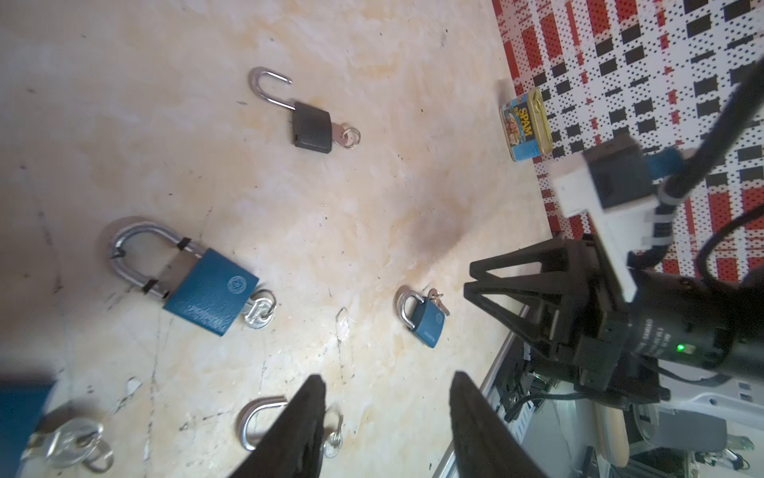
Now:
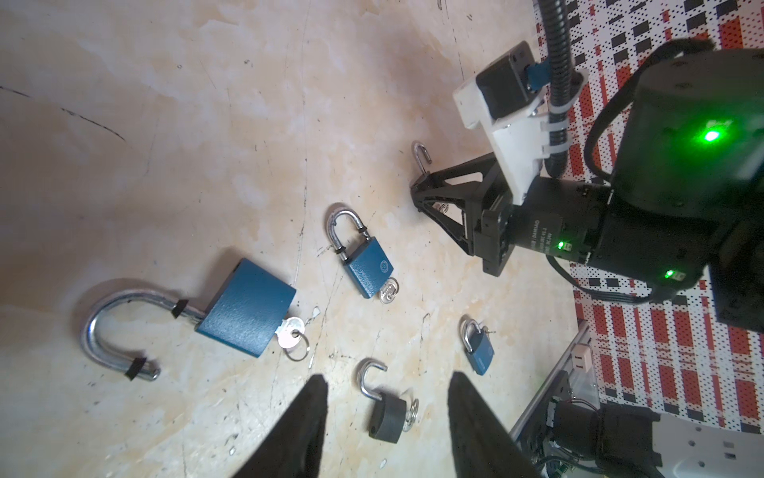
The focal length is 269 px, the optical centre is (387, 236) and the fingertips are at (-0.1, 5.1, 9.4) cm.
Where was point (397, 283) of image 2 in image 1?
[273, 295]
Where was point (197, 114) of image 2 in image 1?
out of view
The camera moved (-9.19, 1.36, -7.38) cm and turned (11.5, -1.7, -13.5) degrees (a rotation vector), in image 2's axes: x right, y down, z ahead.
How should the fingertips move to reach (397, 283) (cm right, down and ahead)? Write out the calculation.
In image 1: (273, 295)
Lens distortion: small
Corrected for the turn = (273, 295) rotated by (-11.5, 1.7, 13.5) degrees = (259, 324)
Shift in x = 259 - 397 = -138 px
Pixels from centre = 259 - 387 = -128 px
Depth = (focal length * move right - pixels from centre * move ahead) / shift = (269 * (-9.19) - (-128) * (-7.38)) / (-138) = (-2472.11 - 944.64) / (-138) = -3416.75 / (-138) = 24.8 cm
Right of the camera ~ 0.9 cm
Down from the camera ~ 4.1 cm
From the fingertips = (right, down, depth) - fingertips = (0.9, 4.1, 24.8) - (-0.1, 5.1, 9.4) = (1.0, -1.0, 15.4) cm
Is that point where the fingertips would close? no
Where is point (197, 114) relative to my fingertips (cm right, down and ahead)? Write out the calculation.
In image 1: out of view, so can't triangulate
Depth ~ 16.4 cm
Right of the camera ~ -11.7 cm
Down from the camera ~ -7.0 cm
From the fingertips = (right, down, depth) - fingertips = (-11.7, -7.0, 16.4) - (-0.1, 5.1, 9.4) = (-11.6, -12.1, 7.0) cm
Is that point where the fingertips would close? no
